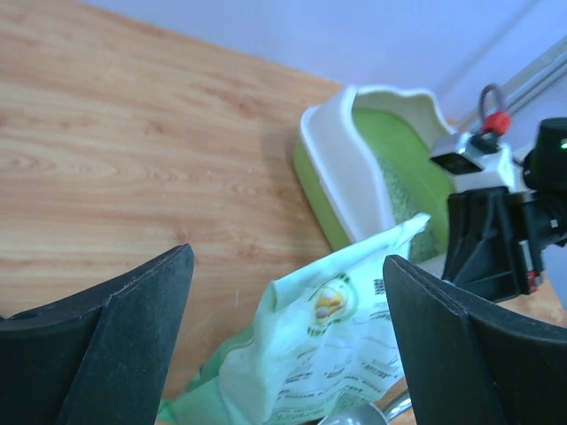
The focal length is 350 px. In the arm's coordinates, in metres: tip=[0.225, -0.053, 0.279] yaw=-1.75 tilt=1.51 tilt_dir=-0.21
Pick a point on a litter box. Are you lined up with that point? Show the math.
Litter box: pixel (361, 158)
Spot straight below the gripper: (178, 374)
Offset right in the picture ≈ 0.152 m
Offset up in the picture ≈ 0.244 m
Picture right, in the arm's axes = (cos(yaw), sin(yaw)) = (cos(-1.75), sin(-1.75)) = (-0.178, -0.984)
Picture up, in the arm's axes = (-sin(yaw), cos(yaw)) = (0.984, -0.178)
Move = offset right · picture right + offset up · picture up = 0.152 · (-0.178, -0.984) + 0.244 · (0.984, -0.178) = (0.213, -0.193) m
Target = tip + move = (0.225, -0.053) + (0.213, -0.193) = (0.438, -0.246) m
Length of the move = √(0.213² + (-0.193)²) = 0.287 m
Lined up (within 0.02 m)? 0.287 ≥ 0.02, so no
